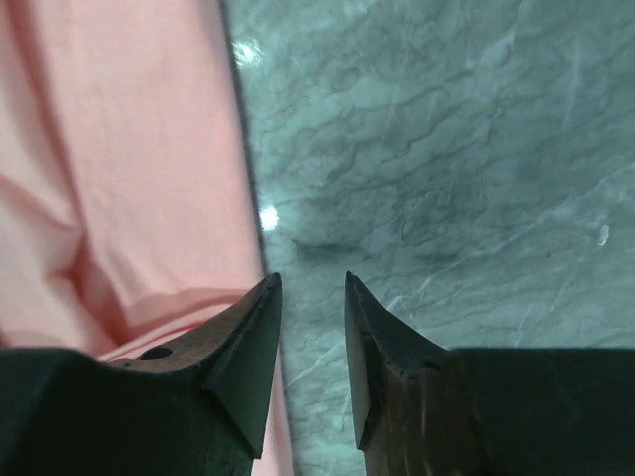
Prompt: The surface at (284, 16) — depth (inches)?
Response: 5 inches

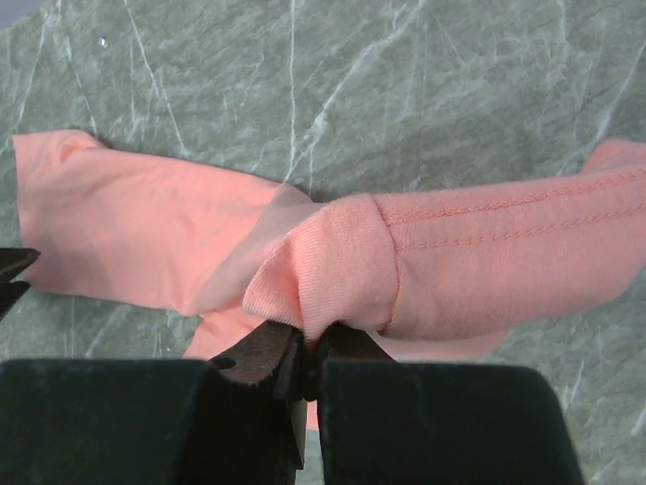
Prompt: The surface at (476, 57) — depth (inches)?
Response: 12 inches

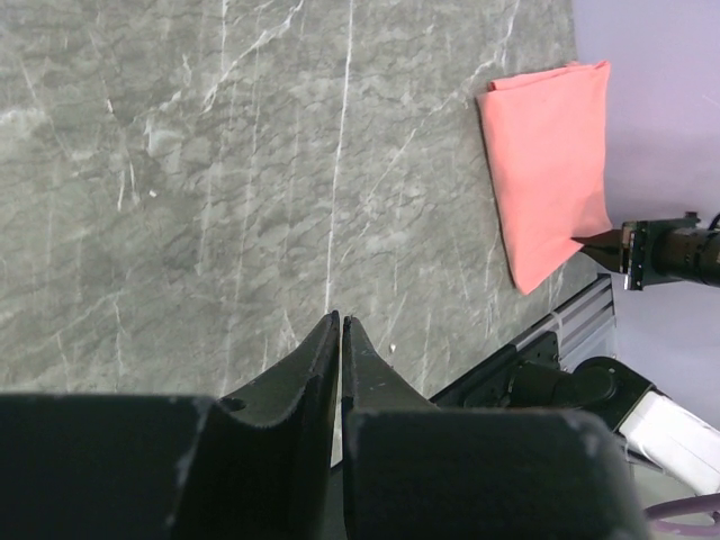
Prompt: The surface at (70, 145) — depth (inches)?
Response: 10 inches

